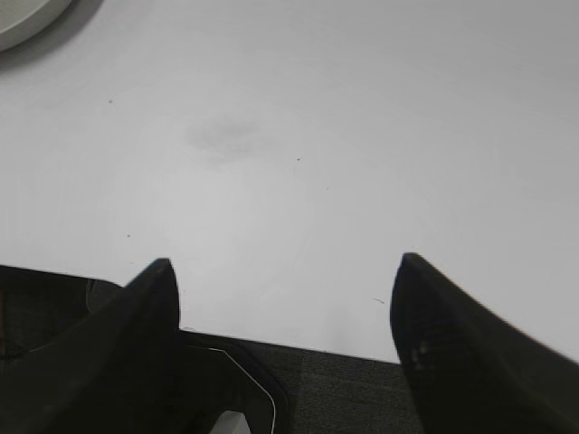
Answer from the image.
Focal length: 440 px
Is the spot at x=53, y=155 less than 200 millimeters from the camera? Answer yes or no.
No

Distance to the spot at x=199, y=258 exceeds distance to the spot at x=497, y=352 by how much? (in mm)
206

The spot at x=22, y=151: how much farther than the spot at x=528, y=407? (in mm)
250

Calculate the distance from the spot at x=199, y=258 to the spot at x=528, y=407. (in mm)
239

Work out how far the spot at x=327, y=245 is from the spot at x=22, y=151. (in mm)
221

